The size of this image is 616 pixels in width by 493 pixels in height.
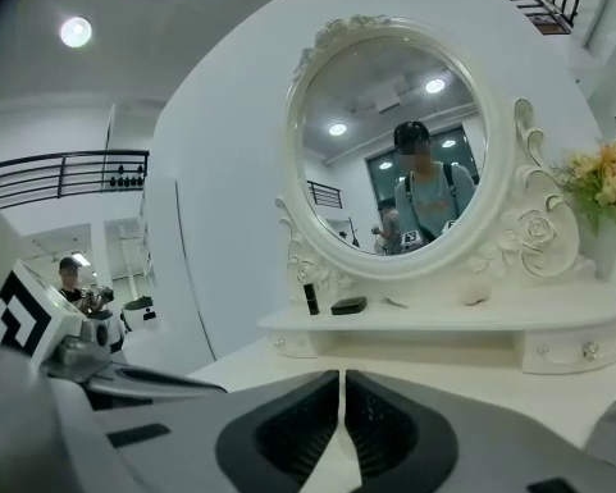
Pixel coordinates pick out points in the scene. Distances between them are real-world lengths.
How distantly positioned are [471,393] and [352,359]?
0.753ft

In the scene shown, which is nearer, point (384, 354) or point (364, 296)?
point (384, 354)

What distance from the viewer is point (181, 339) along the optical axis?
122.0 cm

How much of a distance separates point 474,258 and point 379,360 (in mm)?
256

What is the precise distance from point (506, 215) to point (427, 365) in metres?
0.28

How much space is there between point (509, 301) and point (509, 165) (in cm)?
22.0

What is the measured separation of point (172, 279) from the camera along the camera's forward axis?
1.30 m

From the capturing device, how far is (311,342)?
0.39 meters

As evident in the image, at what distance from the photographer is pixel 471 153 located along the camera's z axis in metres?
0.27

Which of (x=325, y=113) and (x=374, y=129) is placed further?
(x=325, y=113)

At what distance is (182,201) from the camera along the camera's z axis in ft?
4.51

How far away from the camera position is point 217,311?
3.654ft

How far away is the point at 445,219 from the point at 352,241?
21.4 centimetres

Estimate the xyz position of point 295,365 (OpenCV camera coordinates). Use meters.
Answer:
(-0.035, 0.257, 0.377)

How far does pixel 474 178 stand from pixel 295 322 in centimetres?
46.4

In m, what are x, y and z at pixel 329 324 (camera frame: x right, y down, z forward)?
(0.038, 0.146, 0.340)

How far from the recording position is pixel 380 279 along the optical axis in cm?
36.7

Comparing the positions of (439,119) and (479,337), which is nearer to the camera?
(479,337)

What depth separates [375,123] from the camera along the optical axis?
41.0 centimetres

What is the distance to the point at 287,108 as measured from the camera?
0.52m

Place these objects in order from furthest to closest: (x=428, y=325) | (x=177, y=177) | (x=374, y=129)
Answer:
1. (x=177, y=177)
2. (x=374, y=129)
3. (x=428, y=325)

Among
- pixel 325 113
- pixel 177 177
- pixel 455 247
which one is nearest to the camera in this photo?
pixel 455 247

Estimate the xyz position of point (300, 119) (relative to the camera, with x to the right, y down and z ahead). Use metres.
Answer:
(-0.031, -0.368, 0.527)
